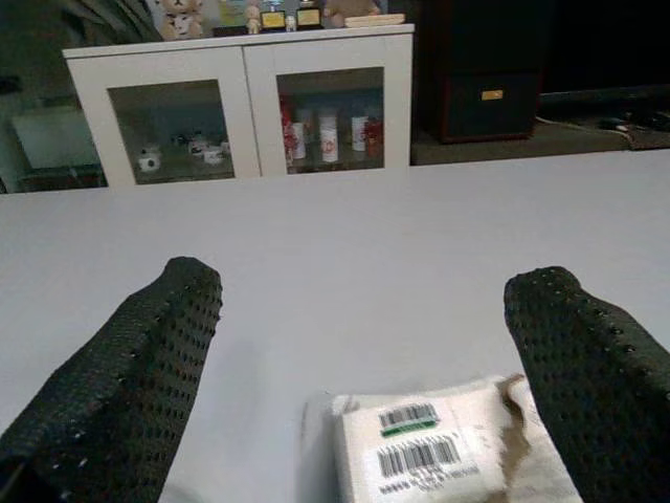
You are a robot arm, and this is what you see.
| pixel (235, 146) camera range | 97.6 cm |
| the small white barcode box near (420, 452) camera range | 17.5 cm |
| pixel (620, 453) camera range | 6.5 cm |
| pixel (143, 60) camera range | 88.2 cm |
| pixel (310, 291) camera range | 33.8 cm |
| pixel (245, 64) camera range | 90.0 cm |
